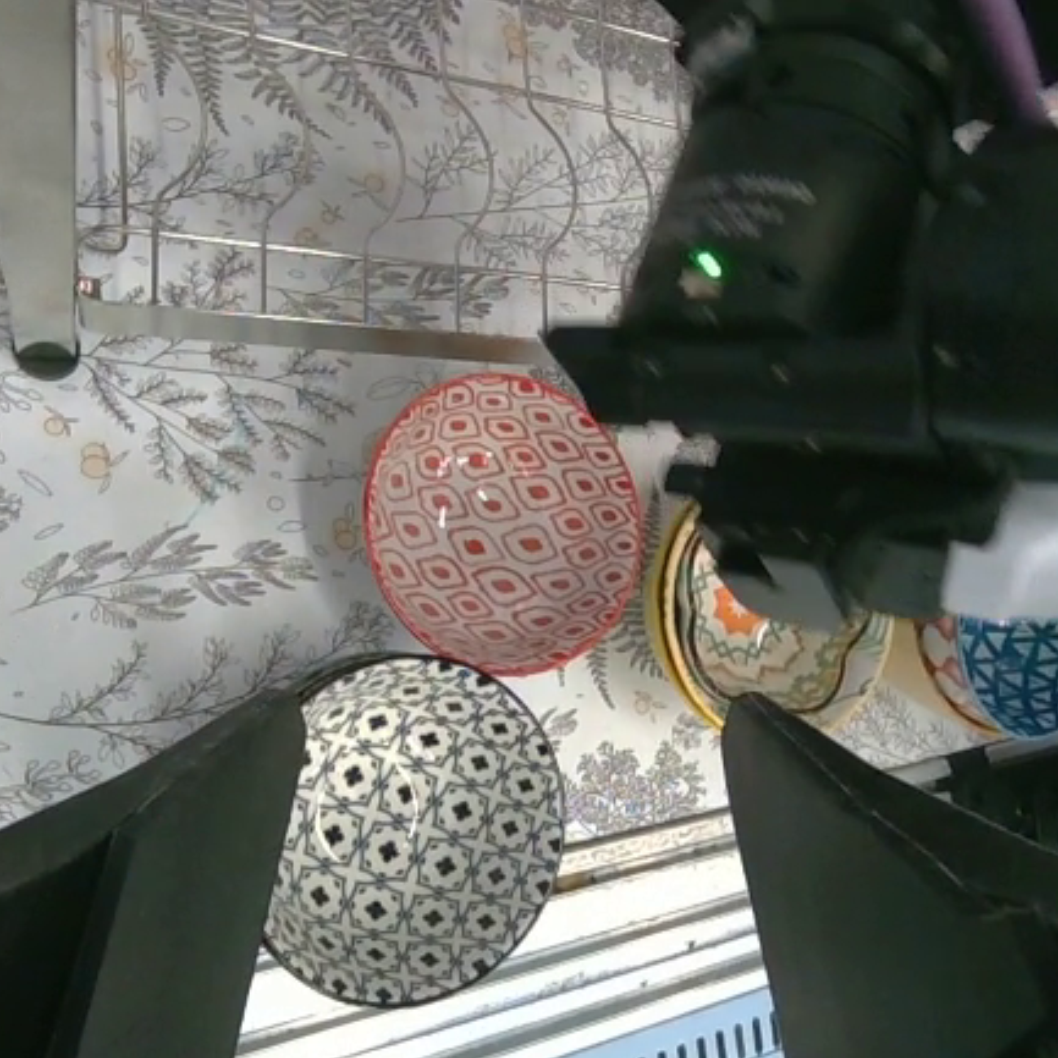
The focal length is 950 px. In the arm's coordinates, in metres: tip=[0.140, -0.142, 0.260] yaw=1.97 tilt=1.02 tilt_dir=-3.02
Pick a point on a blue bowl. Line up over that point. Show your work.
Blue bowl: pixel (1029, 670)
Going straight down, the gripper lands at: (258, 686)
Error right in the image ≈ 0.371 m
Error up in the image ≈ 0.007 m
Image right, in the arm's axes = (cos(yaw), sin(yaw)) = (cos(1.97), sin(1.97)) = (-0.389, 0.921)
Image up, in the arm's axes = (-sin(yaw), cos(yaw)) = (-0.921, -0.389)
Move = error right × image right + error up × image up = 0.371 × (-0.389, 0.921) + 0.007 × (-0.921, -0.389) = (-0.151, 0.339) m
Goal = tip + move = (0.140, -0.142) + (-0.151, 0.339) = (-0.011, 0.197) m
Distance to move = √((-0.151)² + 0.339²) = 0.371 m
Lined up already (within 0.02 m)? 0.371 ≥ 0.02, so no
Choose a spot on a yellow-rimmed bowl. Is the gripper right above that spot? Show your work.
Yellow-rimmed bowl: pixel (719, 651)
Going straight down, the gripper lands at: (258, 686)
Error right in the image ≈ 0.199 m
Error up in the image ≈ 0.016 m
Image right, in the arm's axes = (cos(yaw), sin(yaw)) = (cos(1.97), sin(1.97)) = (-0.389, 0.921)
Image up, in the arm's axes = (-sin(yaw), cos(yaw)) = (-0.921, -0.389)
Move = error right × image right + error up × image up = 0.199 × (-0.389, 0.921) + 0.016 × (-0.921, -0.389) = (-0.092, 0.177) m
Goal = tip + move = (0.140, -0.142) + (-0.092, 0.177) = (0.048, 0.035) m
Distance to move = √((-0.092)² + 0.177²) = 0.199 m
Lined up (within 0.02 m)? 0.199 ≥ 0.02, so no
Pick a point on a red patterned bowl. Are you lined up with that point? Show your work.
Red patterned bowl: pixel (504, 511)
Going straight down, the gripper lands at: (258, 686)
Error right in the image ≈ 0.100 m
Error up in the image ≈ 0.076 m
Image right, in the arm's axes = (cos(yaw), sin(yaw)) = (cos(1.97), sin(1.97)) = (-0.389, 0.921)
Image up, in the arm's axes = (-sin(yaw), cos(yaw)) = (-0.921, -0.389)
Move = error right × image right + error up × image up = 0.100 × (-0.389, 0.921) + 0.076 × (-0.921, -0.389) = (-0.109, 0.063) m
Goal = tip + move = (0.140, -0.142) + (-0.109, 0.063) = (0.031, -0.079) m
Distance to move = √((-0.109)² + 0.063²) = 0.126 m
Lined up (within 0.02 m)? 0.126 ≥ 0.02, so no
